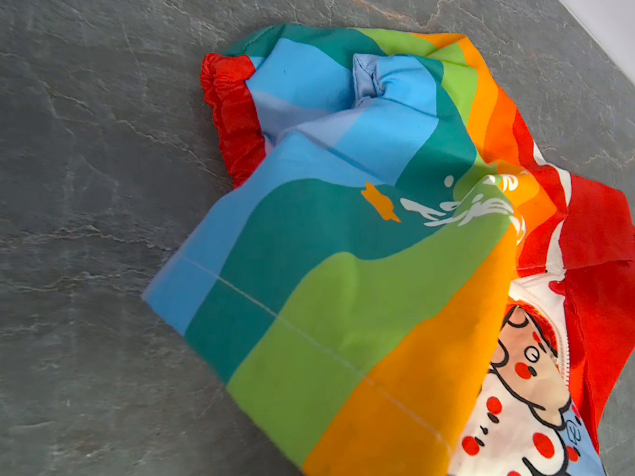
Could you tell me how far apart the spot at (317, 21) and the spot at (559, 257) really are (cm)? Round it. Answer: About 26 centimetres
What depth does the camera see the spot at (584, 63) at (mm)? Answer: About 473 millimetres
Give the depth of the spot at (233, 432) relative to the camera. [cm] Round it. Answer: About 21 centimetres
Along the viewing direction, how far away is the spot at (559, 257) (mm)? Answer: About 318 millimetres
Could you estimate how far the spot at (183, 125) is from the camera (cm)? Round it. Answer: About 23 centimetres
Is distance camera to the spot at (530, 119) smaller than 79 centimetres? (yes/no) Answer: Yes
